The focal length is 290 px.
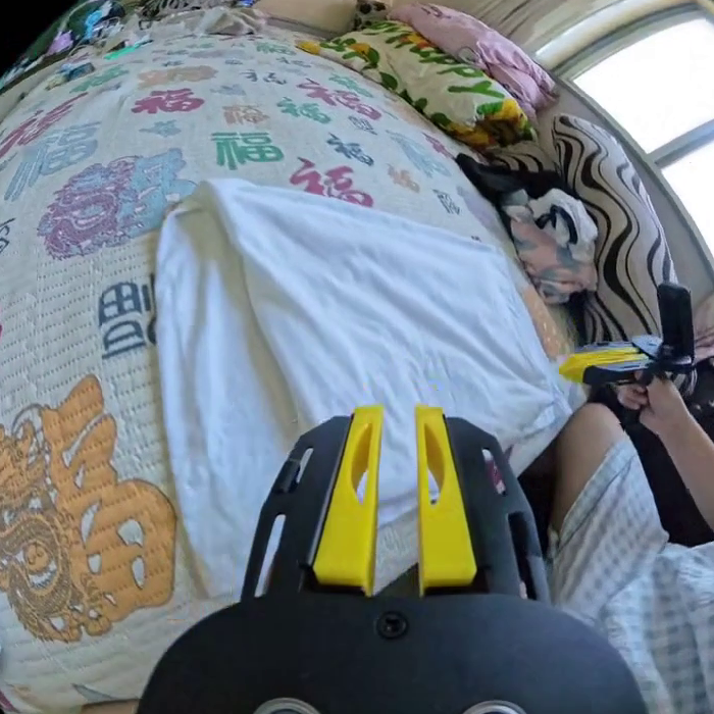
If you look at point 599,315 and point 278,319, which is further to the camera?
point 599,315

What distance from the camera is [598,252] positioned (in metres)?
0.539

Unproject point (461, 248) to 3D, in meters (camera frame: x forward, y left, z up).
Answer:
(0.442, -0.167, 0.185)

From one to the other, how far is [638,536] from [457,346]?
38.0 centimetres

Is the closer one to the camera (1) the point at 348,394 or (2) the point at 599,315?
(1) the point at 348,394

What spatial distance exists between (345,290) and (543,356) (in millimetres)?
367

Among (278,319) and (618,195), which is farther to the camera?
(618,195)

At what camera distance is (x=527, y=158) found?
0.817 metres

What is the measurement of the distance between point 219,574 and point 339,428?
145 millimetres

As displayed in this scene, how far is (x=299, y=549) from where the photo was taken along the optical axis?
0.061 m

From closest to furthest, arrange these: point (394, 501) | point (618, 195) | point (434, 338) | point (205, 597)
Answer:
1. point (205, 597)
2. point (394, 501)
3. point (434, 338)
4. point (618, 195)

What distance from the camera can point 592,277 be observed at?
540mm

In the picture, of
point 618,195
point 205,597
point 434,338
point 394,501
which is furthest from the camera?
point 618,195

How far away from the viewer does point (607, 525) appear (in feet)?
0.824

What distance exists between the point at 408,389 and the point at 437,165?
59.1 centimetres

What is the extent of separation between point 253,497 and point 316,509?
13.5cm

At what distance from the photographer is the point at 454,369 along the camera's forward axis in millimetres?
314

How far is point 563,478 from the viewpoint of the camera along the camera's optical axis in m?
0.399

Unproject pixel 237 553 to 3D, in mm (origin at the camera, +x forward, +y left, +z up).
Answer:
(154, 85, -124)

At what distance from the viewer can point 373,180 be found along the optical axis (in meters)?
0.413

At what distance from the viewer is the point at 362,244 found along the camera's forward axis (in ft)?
1.087

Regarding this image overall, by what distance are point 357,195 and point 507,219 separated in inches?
18.39

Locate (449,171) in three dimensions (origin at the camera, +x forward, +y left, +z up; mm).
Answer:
(606, -205, 461)
